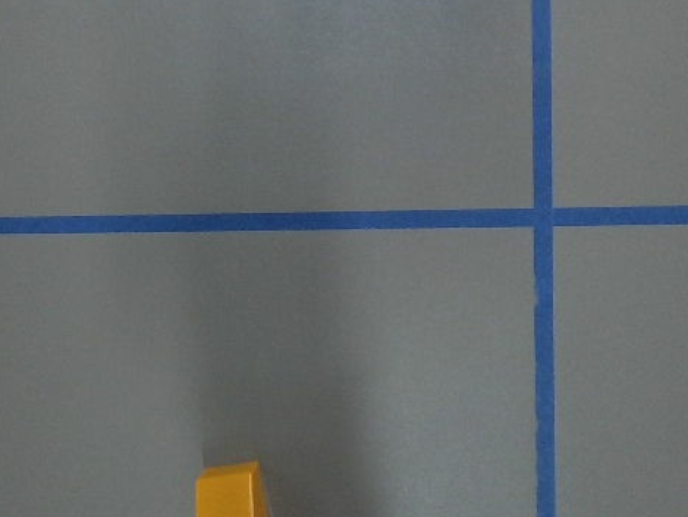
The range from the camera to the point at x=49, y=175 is 38.1cm.
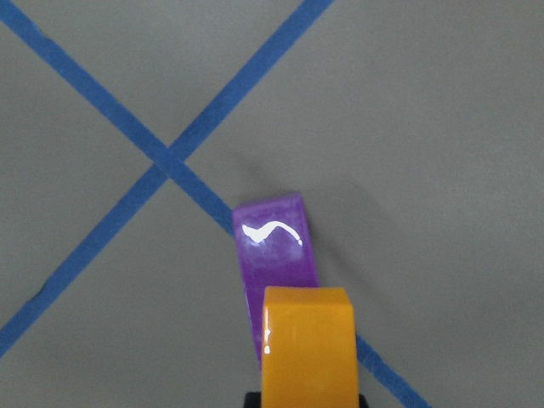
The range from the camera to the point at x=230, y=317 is 19.5cm.
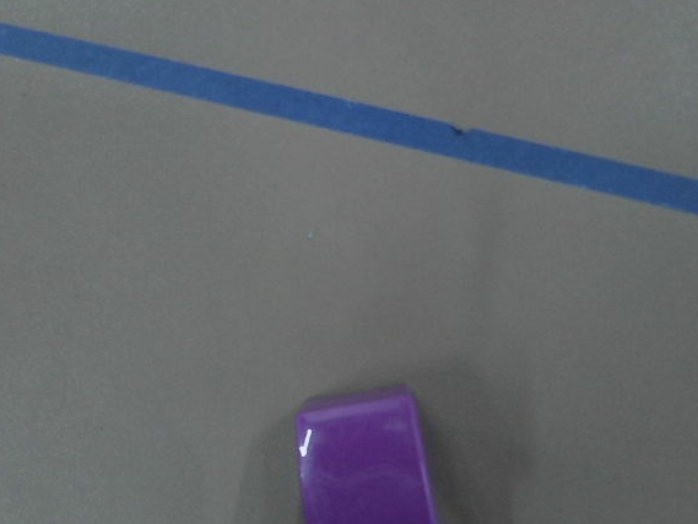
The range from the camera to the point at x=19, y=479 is 17.0cm.
